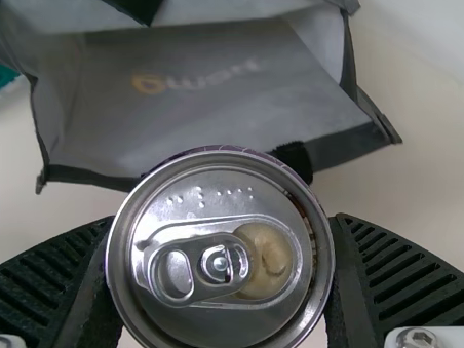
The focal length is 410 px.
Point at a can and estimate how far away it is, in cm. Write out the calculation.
Location: (220, 259)
Edge pixels: (119, 312), (322, 210)
Size in the image = √((322 - 119)² + (312 - 210)²) = 227 px
Real size ≈ 5.4 cm
Depth = focal length × real size / size in the image = 410 × 5.4 / 227 = 9.8 cm
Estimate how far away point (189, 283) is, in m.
0.093
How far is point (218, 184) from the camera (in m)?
0.097
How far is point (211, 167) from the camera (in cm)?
9.7
